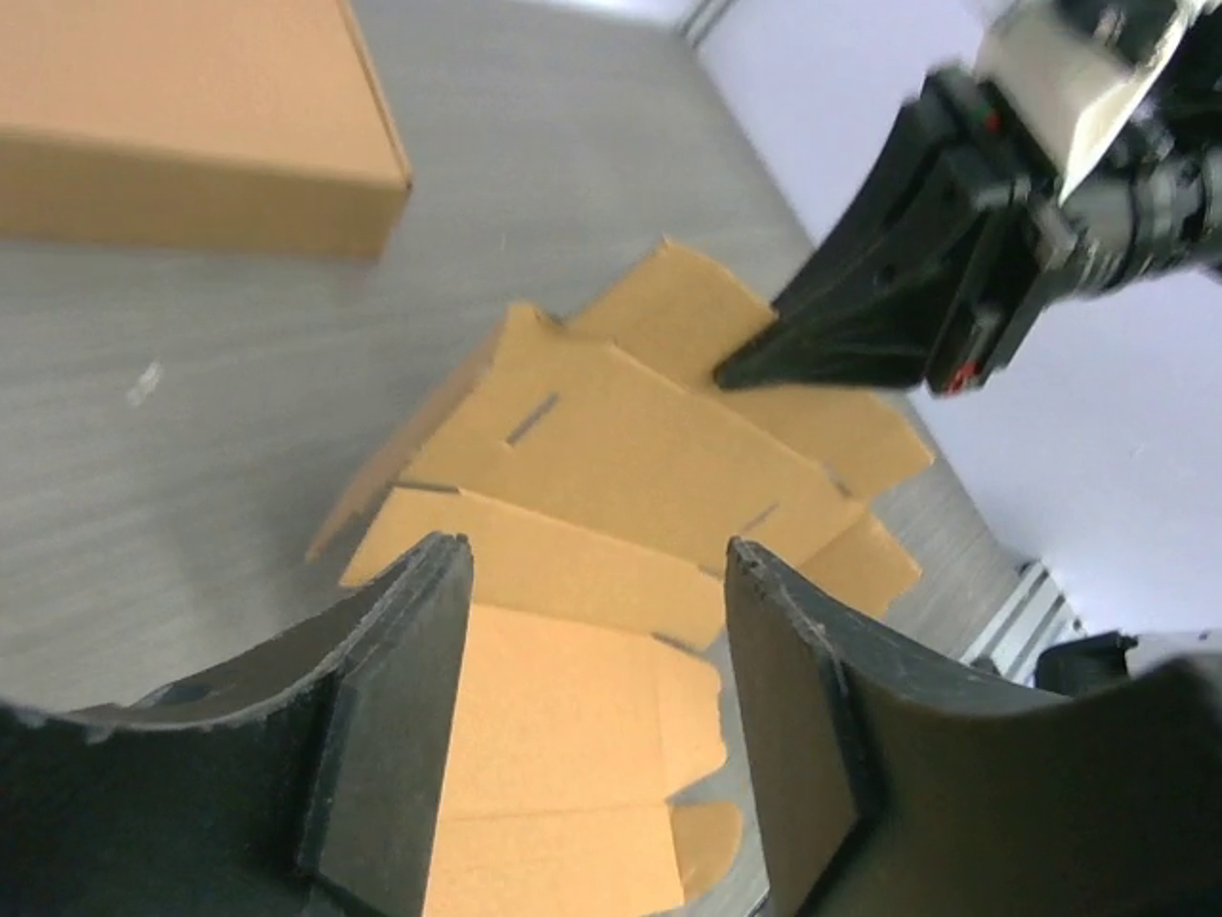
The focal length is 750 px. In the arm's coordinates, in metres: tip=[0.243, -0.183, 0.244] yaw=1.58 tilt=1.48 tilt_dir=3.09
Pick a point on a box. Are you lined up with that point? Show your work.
Box: pixel (167, 123)
Spot straight below the gripper: (297, 763)
Gap right in the image ≈ -0.129 m
Gap up in the image ≈ 0.244 m
Image right, in the arm's axes = (cos(yaw), sin(yaw)) = (cos(1.58), sin(1.58)) = (-0.009, 1.000)
Image up, in the arm's axes = (-sin(yaw), cos(yaw)) = (-1.000, -0.009)
Move = gap right × image right + gap up × image up = -0.129 × (-0.009, 1.000) + 0.244 × (-1.000, -0.009) = (-0.243, -0.131) m
New position = tip + move = (0.243, -0.183) + (-0.243, -0.131) = (0.000, -0.314) m
Distance to move = √((-0.243)² + (-0.131)²) = 0.276 m
Lined up (within 0.02 m)? 0.276 ≥ 0.02, so no
